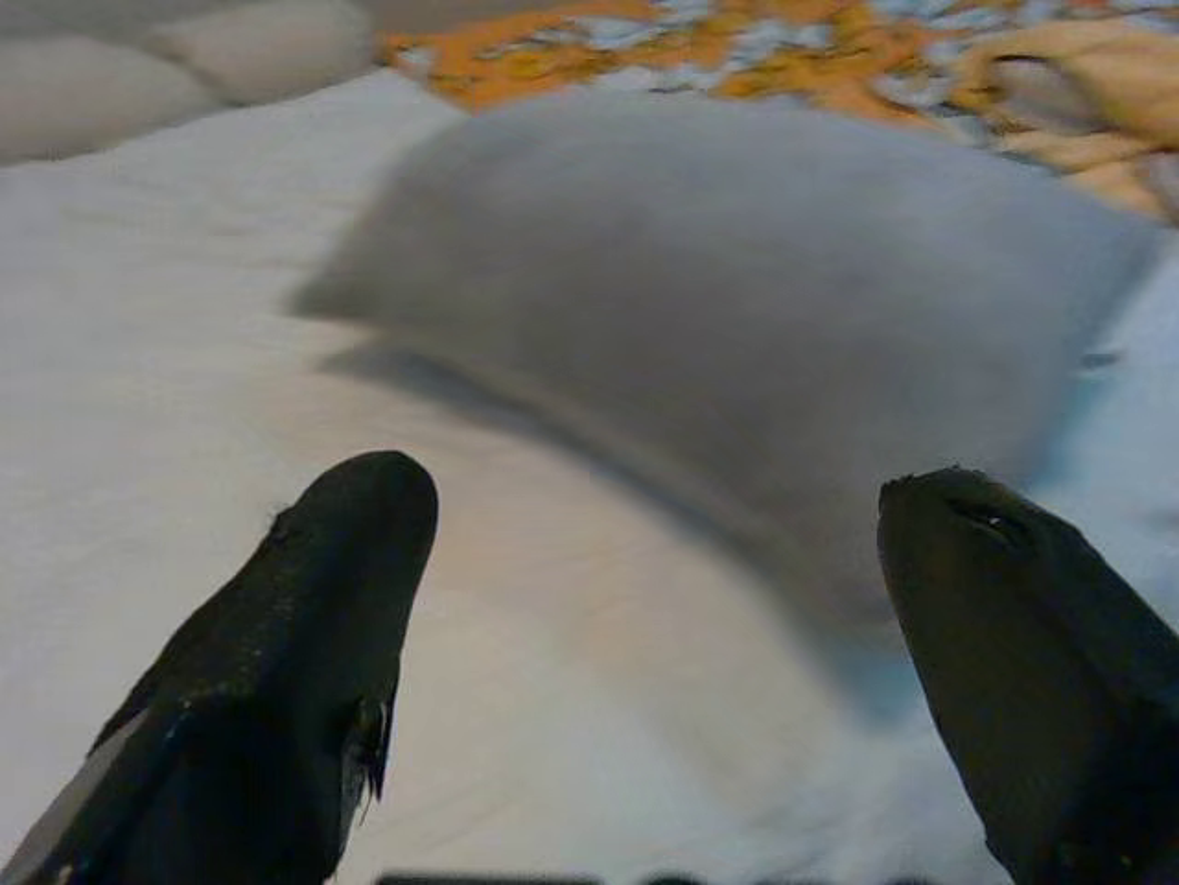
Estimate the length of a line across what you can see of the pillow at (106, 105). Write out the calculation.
Actual size ≈ 13.4 cm
Endpoints: (101, 44), (110, 143)
Size in pixels = √((110 - 101)² + (143 - 44)²) = 99 px
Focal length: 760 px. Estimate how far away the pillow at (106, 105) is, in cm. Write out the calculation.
Distance from the camera = focal length × actual size / size in pixels = 760 × 13.4 / 99 = 102.9 cm
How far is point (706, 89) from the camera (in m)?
0.857
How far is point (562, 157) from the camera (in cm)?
36.5
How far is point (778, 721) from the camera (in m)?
0.303
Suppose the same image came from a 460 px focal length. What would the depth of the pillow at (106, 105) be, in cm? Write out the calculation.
Distance from the camera = focal length × actual size / size in pixels = 460 × 13.4 / 99 = 62.3 cm
